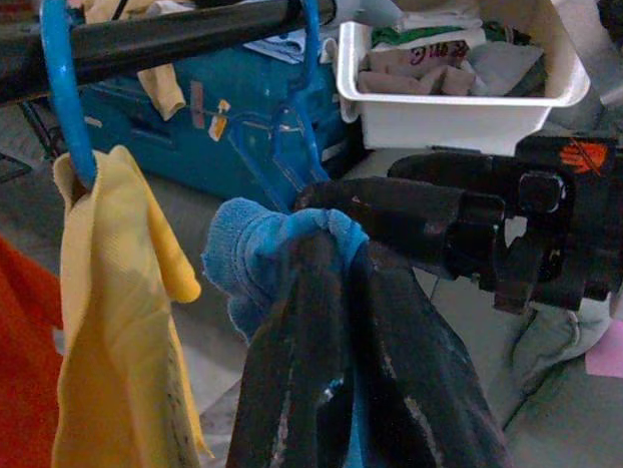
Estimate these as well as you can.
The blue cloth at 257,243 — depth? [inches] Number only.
4.3
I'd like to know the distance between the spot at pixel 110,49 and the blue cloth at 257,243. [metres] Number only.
0.091
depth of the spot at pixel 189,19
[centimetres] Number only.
16.9
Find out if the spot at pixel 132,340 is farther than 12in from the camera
No.
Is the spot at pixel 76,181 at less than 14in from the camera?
Yes.
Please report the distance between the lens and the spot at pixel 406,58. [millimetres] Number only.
709
